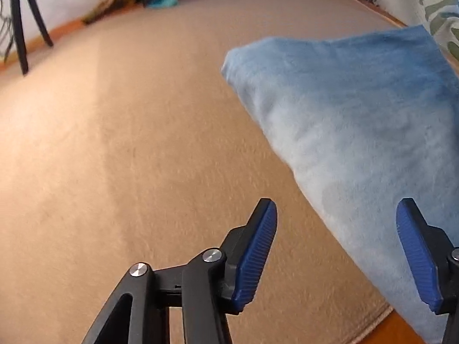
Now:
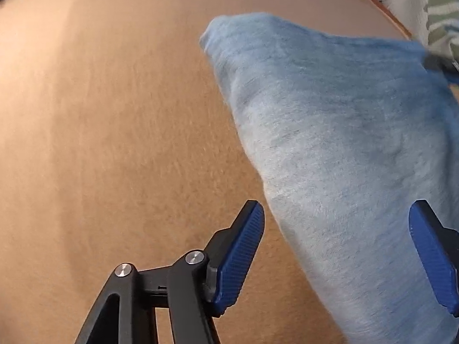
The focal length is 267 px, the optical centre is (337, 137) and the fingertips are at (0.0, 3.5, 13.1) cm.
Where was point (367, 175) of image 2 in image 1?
[378, 149]
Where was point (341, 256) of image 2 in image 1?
[365, 216]
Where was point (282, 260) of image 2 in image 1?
[319, 236]
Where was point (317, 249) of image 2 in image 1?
[344, 215]
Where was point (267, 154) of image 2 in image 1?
[291, 147]
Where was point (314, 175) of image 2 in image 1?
[332, 155]
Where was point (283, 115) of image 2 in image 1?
[299, 113]
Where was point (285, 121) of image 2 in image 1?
[301, 118]
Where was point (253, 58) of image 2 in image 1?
[267, 76]
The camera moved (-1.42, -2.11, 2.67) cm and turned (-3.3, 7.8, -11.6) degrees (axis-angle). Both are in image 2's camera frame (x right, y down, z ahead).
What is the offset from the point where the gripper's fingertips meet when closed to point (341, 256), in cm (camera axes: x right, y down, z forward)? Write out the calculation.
Same point in image 1: (365, 216)
Lens distortion: too large to triangulate
Depth by eye ≈ 11.7 cm
Right of the camera ≈ 0.2 cm
Down from the camera ≈ 5.6 cm
Offset = (right, down, depth) - fingertips = (0.2, 5.6, 11.7) - (0.0, 3.5, 13.1) = (0.2, 2.1, -1.4) cm
Would closing now pinch that exact spot? maybe
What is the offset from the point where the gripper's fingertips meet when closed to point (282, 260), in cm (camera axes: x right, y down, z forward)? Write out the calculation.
Same point in image 1: (319, 236)
Lens distortion: too large to triangulate
Depth by eye ≈ 15.0 cm
Right of the camera ≈ -3.4 cm
Down from the camera ≈ 7.6 cm
Offset = (right, down, depth) - fingertips = (-3.4, 7.6, 15.0) - (0.0, 3.5, 13.1) = (-3.4, 4.1, 1.9) cm
Would closing now pinch that exact spot? no
